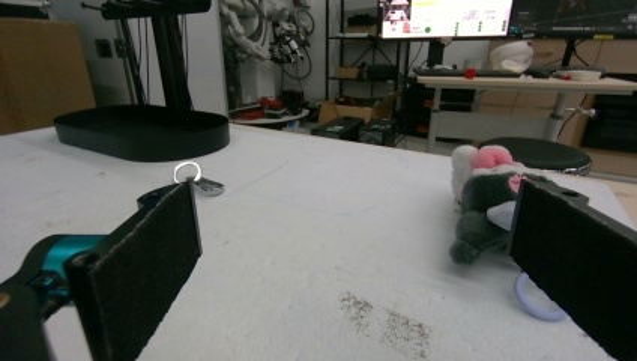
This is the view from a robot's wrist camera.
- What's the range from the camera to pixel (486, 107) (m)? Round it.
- 2.19 meters.
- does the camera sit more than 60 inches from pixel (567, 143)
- Yes.
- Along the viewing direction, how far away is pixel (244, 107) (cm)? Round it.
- 297 centimeters.
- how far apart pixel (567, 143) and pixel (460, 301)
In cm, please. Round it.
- 234 centimeters.
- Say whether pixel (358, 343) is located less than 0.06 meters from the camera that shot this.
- No.
